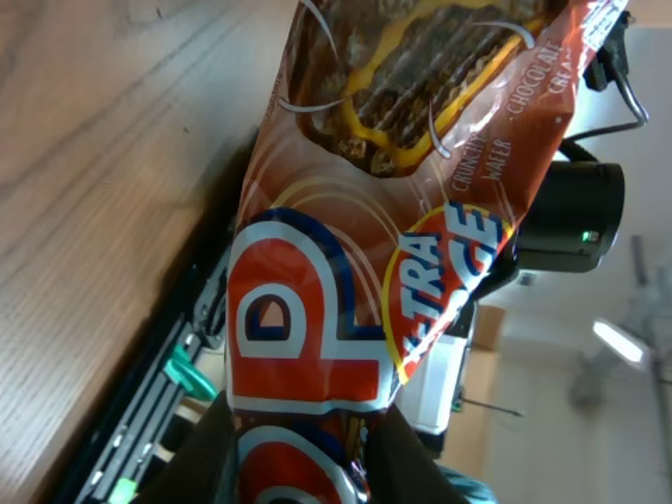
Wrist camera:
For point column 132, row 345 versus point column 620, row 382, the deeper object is point column 620, row 382.
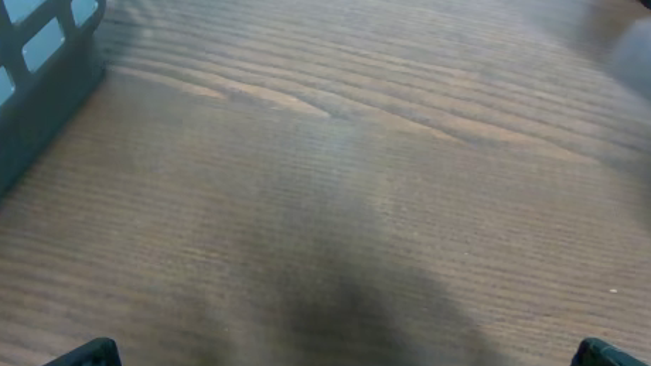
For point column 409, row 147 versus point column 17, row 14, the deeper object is point column 409, row 147.
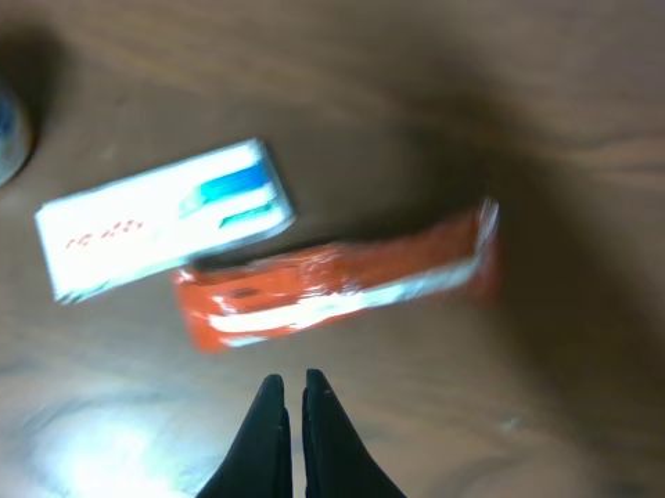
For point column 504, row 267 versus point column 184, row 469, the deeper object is point column 504, row 267.
